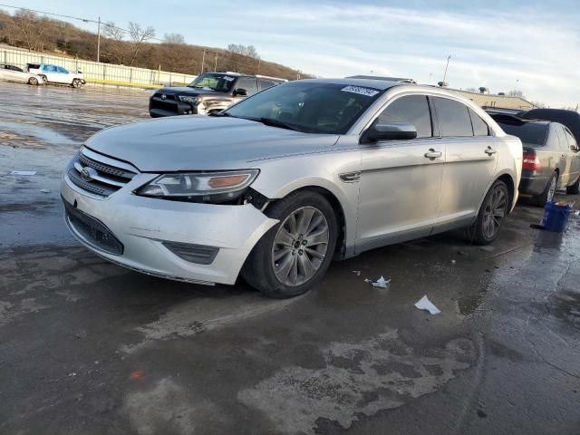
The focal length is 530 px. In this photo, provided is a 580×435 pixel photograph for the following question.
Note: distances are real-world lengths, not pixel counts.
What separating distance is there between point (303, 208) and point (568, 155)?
814 centimetres

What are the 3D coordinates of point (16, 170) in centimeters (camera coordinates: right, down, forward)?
(-383, -65, 741)

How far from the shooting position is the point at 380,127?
14.1 ft

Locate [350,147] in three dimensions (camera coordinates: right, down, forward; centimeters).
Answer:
(48, -56, 422)

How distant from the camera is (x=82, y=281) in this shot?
3975 millimetres

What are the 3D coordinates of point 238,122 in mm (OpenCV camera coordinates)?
(-448, -829, 4629)

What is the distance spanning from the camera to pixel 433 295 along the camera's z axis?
14.8 feet

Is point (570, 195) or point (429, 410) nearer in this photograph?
point (429, 410)

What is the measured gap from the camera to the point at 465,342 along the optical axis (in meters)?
3.68

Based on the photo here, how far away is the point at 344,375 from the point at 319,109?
2550 mm

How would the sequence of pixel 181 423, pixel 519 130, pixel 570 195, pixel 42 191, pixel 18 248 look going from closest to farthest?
pixel 181 423, pixel 18 248, pixel 42 191, pixel 519 130, pixel 570 195

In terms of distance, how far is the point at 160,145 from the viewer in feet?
12.3

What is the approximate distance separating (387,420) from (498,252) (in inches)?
161

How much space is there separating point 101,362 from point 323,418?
1.28 meters

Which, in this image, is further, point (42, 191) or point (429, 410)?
point (42, 191)

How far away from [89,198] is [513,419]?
9.84 feet

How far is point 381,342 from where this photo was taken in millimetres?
3541

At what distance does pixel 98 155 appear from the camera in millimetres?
3910

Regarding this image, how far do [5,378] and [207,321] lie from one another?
1.25 m

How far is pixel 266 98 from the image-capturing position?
5.41 metres

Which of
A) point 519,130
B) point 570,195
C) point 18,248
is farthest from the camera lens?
point 570,195

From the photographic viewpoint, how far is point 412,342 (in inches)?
142

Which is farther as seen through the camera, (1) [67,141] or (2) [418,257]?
(1) [67,141]
